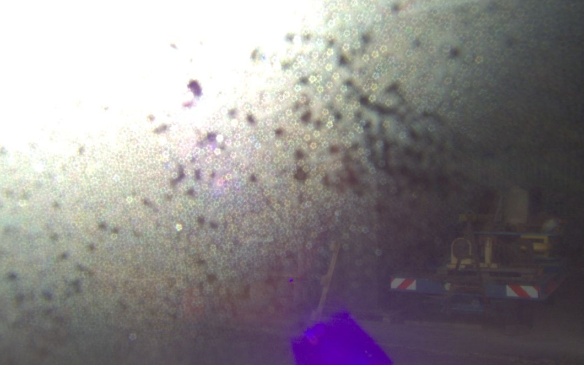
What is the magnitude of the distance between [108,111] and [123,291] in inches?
352

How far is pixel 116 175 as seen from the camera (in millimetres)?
28673

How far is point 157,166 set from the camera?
26.3 metres

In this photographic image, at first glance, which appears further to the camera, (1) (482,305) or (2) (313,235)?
(2) (313,235)

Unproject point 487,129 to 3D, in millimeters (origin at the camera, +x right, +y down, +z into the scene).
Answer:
(6030, -1561, 17382)

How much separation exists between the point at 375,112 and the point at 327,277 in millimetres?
7656

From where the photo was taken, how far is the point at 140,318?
8159 mm

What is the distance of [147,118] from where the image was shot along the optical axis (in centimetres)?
1809

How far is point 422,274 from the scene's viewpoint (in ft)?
27.0

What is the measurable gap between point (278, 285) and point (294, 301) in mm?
461

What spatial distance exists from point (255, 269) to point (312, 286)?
2.21m

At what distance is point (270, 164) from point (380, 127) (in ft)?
24.1

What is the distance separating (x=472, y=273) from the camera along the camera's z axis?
7864 millimetres

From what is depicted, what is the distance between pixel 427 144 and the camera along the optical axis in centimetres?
1975

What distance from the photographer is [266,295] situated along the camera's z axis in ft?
30.2

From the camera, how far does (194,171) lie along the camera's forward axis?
26264 mm

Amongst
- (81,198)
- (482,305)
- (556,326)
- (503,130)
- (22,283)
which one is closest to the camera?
(482,305)

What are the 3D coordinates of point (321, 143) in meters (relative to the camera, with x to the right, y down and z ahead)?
(0.94, -1.22, 17.97)

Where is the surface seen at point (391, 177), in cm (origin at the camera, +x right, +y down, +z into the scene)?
(163, -7, 905)

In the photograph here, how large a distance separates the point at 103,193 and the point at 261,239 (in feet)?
43.9

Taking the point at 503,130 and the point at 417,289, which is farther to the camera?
the point at 503,130

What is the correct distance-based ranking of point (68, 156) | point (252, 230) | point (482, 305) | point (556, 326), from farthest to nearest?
point (68, 156), point (252, 230), point (556, 326), point (482, 305)
